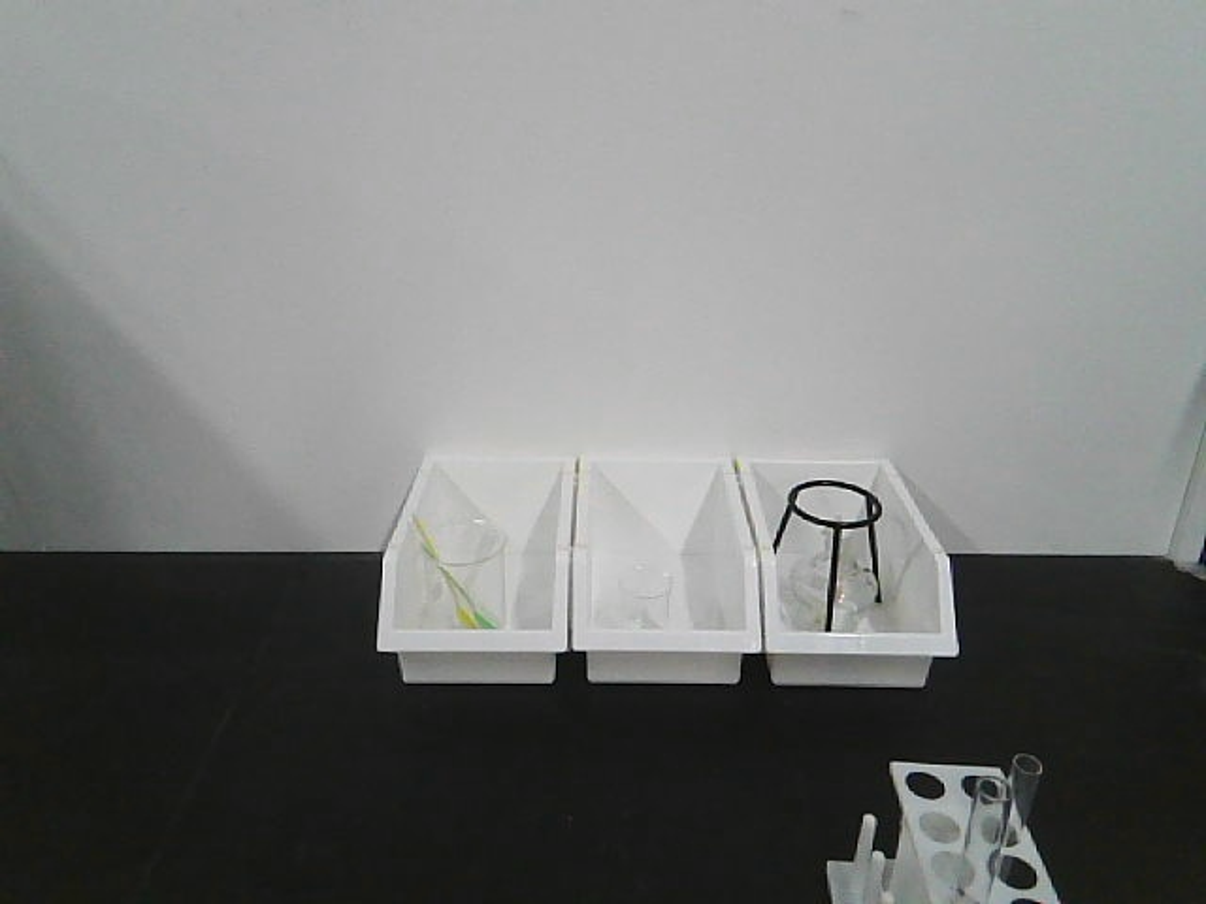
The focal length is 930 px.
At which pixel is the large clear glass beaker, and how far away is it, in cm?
(462, 560), 95.0 cm
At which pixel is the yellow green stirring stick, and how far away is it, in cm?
(468, 613), 86.4 cm
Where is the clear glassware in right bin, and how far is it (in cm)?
(828, 584), 85.6 cm
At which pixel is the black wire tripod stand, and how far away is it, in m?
(790, 509), 0.929 m
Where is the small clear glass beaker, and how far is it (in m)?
(643, 586), 0.905 m
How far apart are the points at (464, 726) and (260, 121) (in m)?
0.55
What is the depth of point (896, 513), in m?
0.88
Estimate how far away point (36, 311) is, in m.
0.88
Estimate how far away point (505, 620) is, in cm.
87.0
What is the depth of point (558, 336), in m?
0.89
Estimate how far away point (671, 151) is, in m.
0.82
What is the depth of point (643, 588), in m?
0.90
